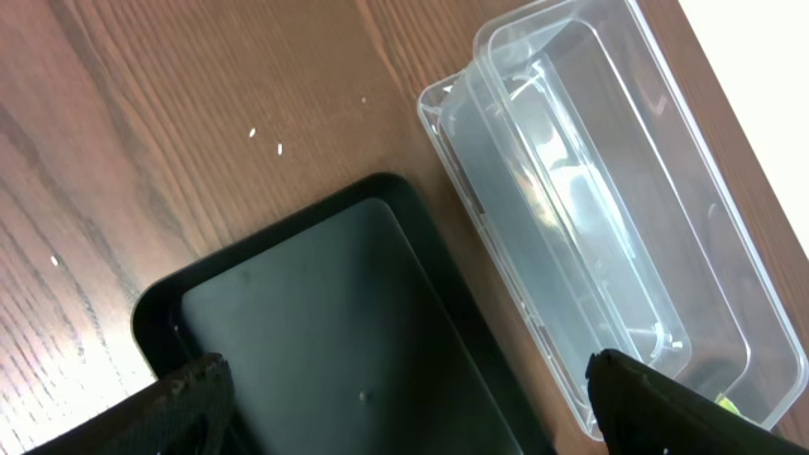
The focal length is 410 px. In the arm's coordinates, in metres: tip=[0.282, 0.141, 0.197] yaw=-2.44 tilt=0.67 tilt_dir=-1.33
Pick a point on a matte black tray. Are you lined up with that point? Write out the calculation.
Matte black tray: at (330, 303)
Spot straight below the gripper: (309, 313)
Gap right in the picture ≈ 0.015 m
Gap up in the picture ≈ 0.007 m
Picture right, in the arm's axes = (cos(yaw), sin(yaw)) = (cos(-2.44), sin(-2.44)) = (-0.764, -0.645)
Picture up, in the arm's axes = (-sin(yaw), cos(yaw)) = (0.645, -0.764)
Move = gap right × picture right + gap up × picture up = 0.015 × (-0.764, -0.645) + 0.007 × (0.645, -0.764) = (-0.007, -0.015) m
New position = tip + move = (0.282, 0.141) + (-0.007, -0.015) = (0.275, 0.126) m
Distance to move = √((-0.007)² + (-0.015)²) = 0.017 m
Lined up (within 0.02 m)? 0.017 < 0.02, so yes
